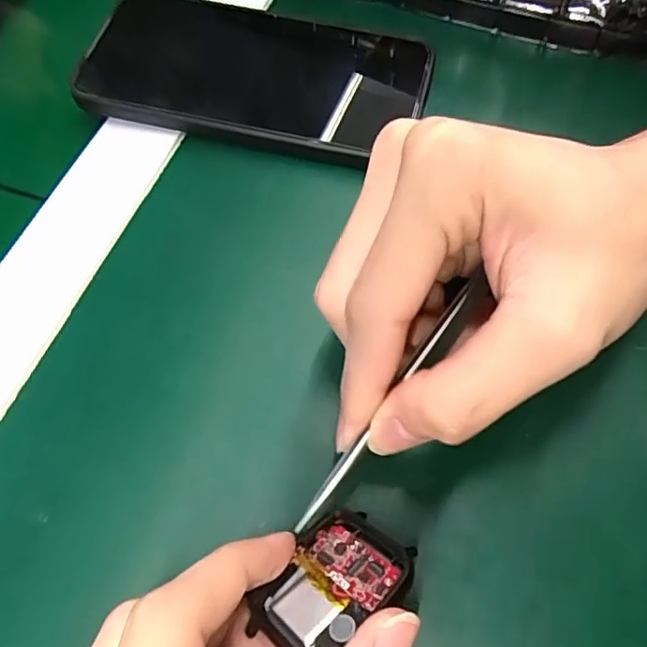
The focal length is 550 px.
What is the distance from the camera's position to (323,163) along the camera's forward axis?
253 millimetres

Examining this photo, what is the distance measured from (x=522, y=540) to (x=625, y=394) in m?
0.064

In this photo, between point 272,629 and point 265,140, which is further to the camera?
point 265,140

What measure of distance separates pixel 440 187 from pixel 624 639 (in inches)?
5.88

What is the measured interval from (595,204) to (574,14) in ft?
0.558

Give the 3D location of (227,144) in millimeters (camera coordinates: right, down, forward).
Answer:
(-44, -83, 258)

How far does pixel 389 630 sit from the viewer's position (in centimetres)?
14.5

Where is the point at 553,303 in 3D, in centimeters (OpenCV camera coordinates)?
(6.3, -0.5, 14.7)

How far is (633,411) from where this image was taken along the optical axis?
0.192m

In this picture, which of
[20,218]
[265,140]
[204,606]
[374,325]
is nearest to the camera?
[204,606]

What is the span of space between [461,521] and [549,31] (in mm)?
240

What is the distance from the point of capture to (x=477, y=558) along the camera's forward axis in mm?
185

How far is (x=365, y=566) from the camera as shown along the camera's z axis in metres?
0.169

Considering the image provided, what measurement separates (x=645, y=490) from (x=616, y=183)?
104mm

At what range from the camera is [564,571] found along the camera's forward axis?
0.179 metres

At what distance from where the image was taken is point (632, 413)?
19.2 centimetres

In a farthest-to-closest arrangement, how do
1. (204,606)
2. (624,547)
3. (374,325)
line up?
1. (624,547)
2. (374,325)
3. (204,606)

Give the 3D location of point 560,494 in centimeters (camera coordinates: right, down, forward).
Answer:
(8.2, 5.9, 18.8)

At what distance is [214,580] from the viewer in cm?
14.3

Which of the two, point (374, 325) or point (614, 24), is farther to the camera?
point (614, 24)

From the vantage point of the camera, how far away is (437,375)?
0.496 ft

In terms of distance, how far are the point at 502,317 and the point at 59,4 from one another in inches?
48.94

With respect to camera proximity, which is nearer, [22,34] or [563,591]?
[563,591]
